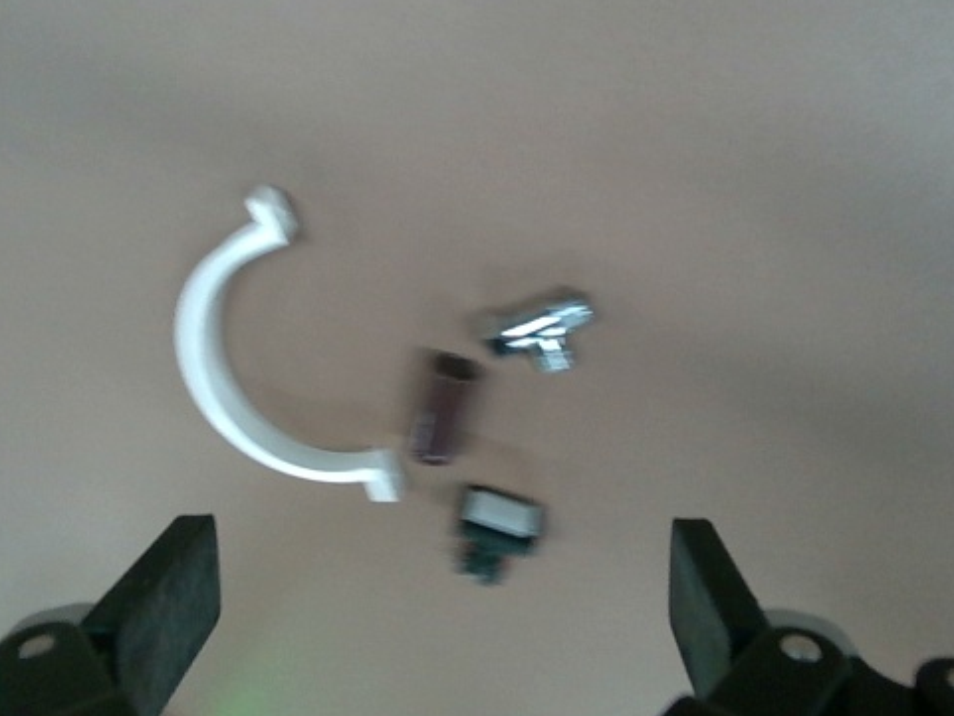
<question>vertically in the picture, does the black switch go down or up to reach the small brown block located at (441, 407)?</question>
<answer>up</answer>
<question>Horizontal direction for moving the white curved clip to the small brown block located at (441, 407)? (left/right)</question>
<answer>right</answer>
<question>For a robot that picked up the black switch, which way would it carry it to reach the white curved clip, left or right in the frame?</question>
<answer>left</answer>
